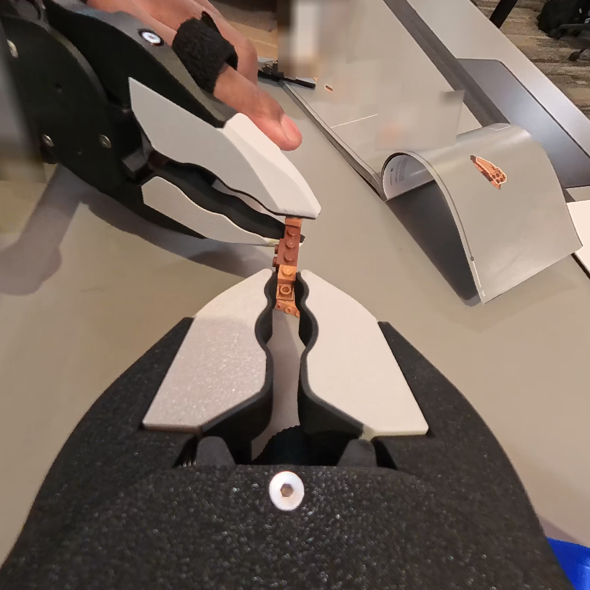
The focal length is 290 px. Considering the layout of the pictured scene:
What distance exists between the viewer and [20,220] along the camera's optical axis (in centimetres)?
20.1

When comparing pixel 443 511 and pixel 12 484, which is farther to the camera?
pixel 12 484

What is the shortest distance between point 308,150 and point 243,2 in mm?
292

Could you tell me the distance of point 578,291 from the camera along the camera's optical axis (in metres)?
0.268

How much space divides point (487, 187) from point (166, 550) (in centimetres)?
28.3

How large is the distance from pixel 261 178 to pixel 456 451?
0.375 ft

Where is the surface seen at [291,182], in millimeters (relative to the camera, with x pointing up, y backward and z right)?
(50, -127, -2)

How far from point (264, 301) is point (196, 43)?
107mm

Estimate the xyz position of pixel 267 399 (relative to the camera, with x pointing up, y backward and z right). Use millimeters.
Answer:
(-26, -73, -7)

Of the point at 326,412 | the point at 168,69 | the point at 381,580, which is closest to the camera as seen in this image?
the point at 381,580

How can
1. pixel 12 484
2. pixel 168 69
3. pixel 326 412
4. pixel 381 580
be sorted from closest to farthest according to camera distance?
pixel 381 580 → pixel 326 412 → pixel 168 69 → pixel 12 484

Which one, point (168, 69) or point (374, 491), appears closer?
point (374, 491)

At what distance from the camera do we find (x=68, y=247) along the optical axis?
7.83 inches

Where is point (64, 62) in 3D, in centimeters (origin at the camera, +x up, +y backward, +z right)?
(9.1, -10.9, -9.1)

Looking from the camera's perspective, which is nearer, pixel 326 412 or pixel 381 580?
pixel 381 580

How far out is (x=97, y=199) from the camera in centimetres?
22.0

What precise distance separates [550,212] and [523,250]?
48 millimetres

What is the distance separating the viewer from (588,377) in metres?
0.230

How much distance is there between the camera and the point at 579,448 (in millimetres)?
204

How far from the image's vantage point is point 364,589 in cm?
4.1

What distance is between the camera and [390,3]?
47.2cm

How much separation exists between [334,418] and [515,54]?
0.669m

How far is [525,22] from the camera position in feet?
9.435
